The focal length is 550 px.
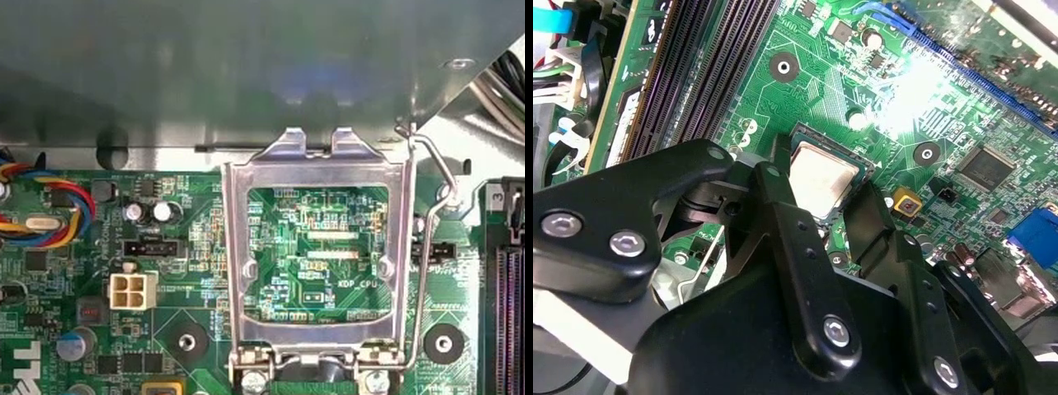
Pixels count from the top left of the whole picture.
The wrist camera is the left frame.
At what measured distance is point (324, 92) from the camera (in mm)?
114

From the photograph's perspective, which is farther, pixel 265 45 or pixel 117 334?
pixel 117 334

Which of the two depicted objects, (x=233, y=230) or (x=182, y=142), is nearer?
(x=233, y=230)

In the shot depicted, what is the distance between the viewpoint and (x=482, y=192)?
159 mm

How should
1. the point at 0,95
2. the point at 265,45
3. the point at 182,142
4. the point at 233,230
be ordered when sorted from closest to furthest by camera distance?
1. the point at 265,45
2. the point at 0,95
3. the point at 233,230
4. the point at 182,142

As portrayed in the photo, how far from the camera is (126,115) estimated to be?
13.3 cm

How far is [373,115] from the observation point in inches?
5.13

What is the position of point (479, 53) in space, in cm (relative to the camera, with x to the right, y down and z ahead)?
(3.6, -2.3, 9.0)

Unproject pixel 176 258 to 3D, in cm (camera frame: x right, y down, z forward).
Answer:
(-2.5, 1.8, 16.0)

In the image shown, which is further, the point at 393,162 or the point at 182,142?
the point at 182,142

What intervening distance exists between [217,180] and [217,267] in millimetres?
26

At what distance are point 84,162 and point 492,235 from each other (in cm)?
12.4

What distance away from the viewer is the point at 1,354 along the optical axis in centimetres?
15.8

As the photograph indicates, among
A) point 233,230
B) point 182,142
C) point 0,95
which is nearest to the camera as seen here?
point 0,95

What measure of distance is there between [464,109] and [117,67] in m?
0.113

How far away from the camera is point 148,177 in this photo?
0.163m

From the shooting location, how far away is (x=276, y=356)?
15.2 cm

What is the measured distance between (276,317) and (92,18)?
0.331 feet

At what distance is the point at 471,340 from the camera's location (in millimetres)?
154

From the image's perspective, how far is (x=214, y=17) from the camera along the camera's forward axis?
8.0 cm

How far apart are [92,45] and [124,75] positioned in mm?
14

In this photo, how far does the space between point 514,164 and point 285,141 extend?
0.266ft

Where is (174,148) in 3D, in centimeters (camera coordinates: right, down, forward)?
(-2.6, -1.4, 16.9)
